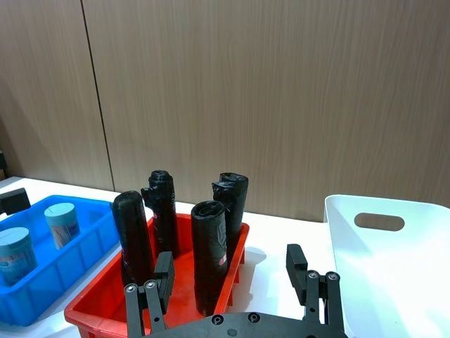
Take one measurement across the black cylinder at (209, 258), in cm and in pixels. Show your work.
Physical span ≈ 4.1 cm
Opposite edges: (194, 259), (226, 257)
Span in pixels = sqrt((226 - 194)^2 + (259 - 257)^2) = 32 px
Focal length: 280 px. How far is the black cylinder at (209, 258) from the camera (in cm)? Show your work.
Depth = focal length * physical span / span in pixels = 280 * 4.1 / 32 = 35.9 cm
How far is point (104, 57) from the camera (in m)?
0.635
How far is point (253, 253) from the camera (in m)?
0.521
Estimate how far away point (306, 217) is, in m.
0.622
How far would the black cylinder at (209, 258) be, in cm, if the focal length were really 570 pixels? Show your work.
Depth = focal length * physical span / span in pixels = 570 * 4.1 / 32 = 73.0 cm
